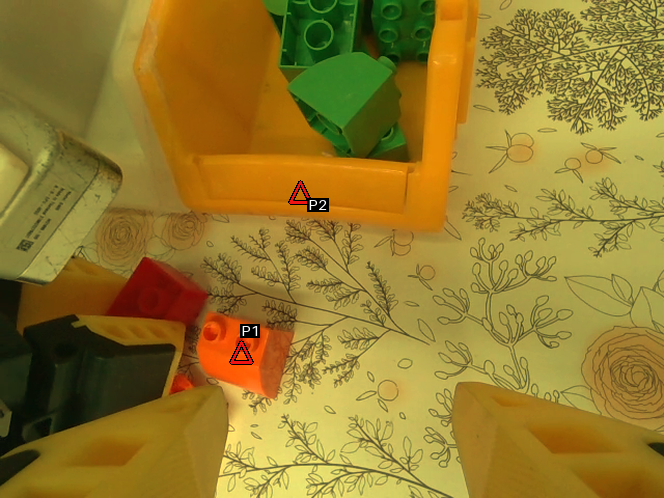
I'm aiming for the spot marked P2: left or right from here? I'd say left.
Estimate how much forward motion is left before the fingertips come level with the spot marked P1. 63mm from the fingertips.
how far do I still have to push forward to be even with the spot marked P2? About 94mm along the axis.
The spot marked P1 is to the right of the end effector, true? nope
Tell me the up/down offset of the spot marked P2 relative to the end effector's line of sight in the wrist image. 21mm up.
